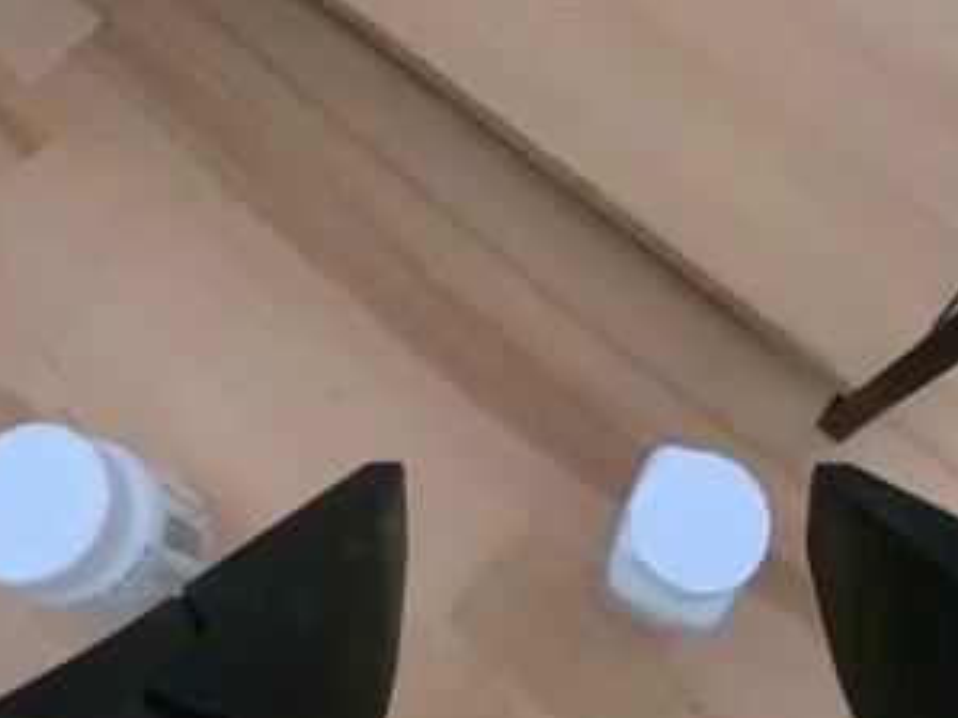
Would the claim 'the white cap near <696, 514> sits to the left of the small white-capped bottle near <75, 527> from the camera's view' be a mistake?
(A) yes
(B) no
A
Asked to hand over the left-hand one of the two as seen in the picture, which would you give, the small white-capped bottle near <75, 527> or the white cap near <696, 514>?
(A) the small white-capped bottle
(B) the white cap
A
